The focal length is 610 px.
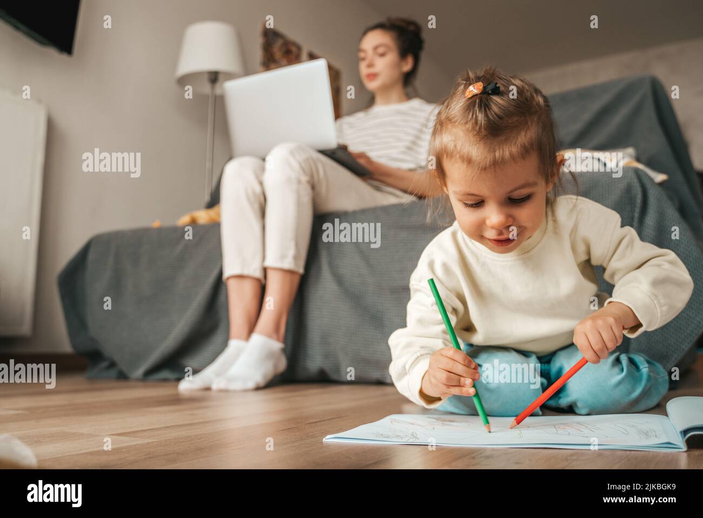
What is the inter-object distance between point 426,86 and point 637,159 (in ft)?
9.93

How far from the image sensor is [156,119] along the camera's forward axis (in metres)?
2.54

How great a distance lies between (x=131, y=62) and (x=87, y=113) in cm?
33

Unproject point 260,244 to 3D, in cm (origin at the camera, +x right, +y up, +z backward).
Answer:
(-20, 3, -136)

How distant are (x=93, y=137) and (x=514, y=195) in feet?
6.42

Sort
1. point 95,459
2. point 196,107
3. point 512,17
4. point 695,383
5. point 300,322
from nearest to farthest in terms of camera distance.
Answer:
point 95,459 < point 695,383 < point 300,322 < point 196,107 < point 512,17

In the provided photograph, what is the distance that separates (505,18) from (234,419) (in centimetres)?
395

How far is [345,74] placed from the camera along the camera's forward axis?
3734 millimetres

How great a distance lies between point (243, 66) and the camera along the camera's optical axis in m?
2.60

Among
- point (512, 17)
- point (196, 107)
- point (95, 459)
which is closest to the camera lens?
point (95, 459)

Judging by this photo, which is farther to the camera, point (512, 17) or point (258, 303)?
point (512, 17)

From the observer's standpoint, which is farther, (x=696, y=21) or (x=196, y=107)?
(x=696, y=21)

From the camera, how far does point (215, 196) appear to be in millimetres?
2002

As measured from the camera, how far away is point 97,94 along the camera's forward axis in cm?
227

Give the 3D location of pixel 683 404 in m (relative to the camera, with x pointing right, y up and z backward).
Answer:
(0.40, -0.17, -0.73)

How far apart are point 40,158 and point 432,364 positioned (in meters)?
1.77

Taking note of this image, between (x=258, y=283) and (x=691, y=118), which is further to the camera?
(x=691, y=118)

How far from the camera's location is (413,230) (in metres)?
1.29

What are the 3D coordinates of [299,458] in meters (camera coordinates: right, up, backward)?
(-0.05, -0.19, -0.57)

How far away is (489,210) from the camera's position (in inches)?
28.2

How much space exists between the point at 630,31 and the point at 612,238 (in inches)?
168

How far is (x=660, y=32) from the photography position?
4.42 m

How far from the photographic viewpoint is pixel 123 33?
2.39 m
